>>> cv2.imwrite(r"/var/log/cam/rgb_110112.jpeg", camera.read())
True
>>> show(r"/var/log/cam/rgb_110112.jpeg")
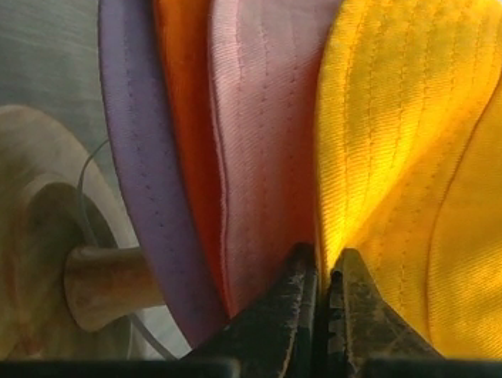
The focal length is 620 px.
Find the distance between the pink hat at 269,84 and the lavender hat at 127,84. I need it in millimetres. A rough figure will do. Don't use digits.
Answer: thirty-four millimetres
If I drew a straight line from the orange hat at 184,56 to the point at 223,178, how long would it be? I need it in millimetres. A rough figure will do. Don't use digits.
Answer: thirty-three millimetres
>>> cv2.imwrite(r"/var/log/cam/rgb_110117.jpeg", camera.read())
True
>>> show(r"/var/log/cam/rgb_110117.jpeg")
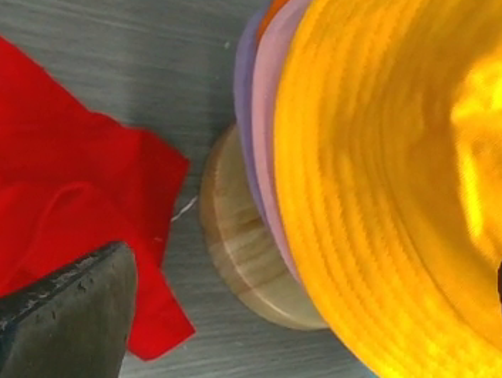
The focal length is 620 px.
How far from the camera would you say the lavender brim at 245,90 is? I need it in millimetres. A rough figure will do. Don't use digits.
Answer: two hundred ninety-two millimetres
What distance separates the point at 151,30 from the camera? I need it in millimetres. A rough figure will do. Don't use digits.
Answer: three hundred ninety-six millimetres
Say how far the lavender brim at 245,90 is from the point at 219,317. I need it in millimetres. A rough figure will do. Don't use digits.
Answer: one hundred forty-five millimetres
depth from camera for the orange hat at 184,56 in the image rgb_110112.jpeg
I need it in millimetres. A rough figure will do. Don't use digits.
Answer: one hundred fifty-two millimetres
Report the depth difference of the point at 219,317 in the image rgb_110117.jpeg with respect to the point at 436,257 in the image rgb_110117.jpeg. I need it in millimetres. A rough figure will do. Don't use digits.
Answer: one hundred forty-eight millimetres
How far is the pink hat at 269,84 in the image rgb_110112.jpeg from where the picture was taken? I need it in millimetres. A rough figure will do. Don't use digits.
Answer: one hundred forty-eight millimetres
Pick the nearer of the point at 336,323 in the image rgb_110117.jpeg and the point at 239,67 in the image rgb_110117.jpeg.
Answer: the point at 336,323 in the image rgb_110117.jpeg
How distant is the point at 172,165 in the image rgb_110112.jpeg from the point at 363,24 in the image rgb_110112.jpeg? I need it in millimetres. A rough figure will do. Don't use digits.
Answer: fifty-nine millimetres
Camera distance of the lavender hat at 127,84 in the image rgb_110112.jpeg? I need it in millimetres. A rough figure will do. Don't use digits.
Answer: one hundred fifty-one millimetres
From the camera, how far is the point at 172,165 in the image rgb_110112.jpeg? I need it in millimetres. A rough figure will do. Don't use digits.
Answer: one hundred forty-eight millimetres
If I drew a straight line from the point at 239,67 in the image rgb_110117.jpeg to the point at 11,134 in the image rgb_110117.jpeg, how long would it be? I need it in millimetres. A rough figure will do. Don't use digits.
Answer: one hundred thirteen millimetres
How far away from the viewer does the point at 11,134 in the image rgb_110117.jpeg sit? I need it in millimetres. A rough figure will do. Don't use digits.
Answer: three hundred six millimetres
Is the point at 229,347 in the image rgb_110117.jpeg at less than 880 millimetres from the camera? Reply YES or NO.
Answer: YES
